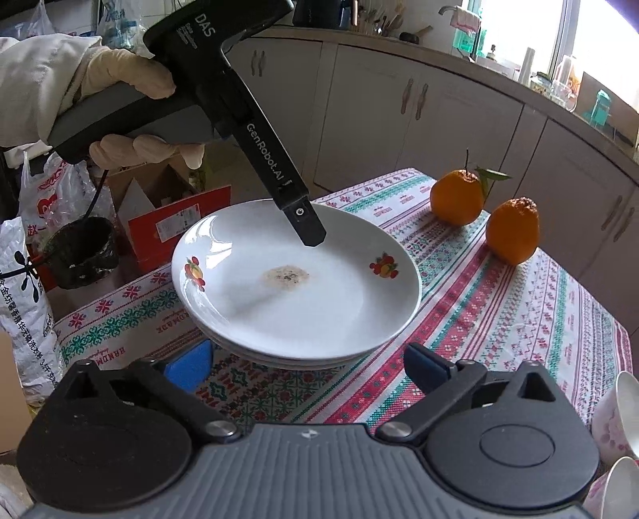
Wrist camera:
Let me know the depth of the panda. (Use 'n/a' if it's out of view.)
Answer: n/a
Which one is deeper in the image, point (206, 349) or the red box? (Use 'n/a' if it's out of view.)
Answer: The red box.
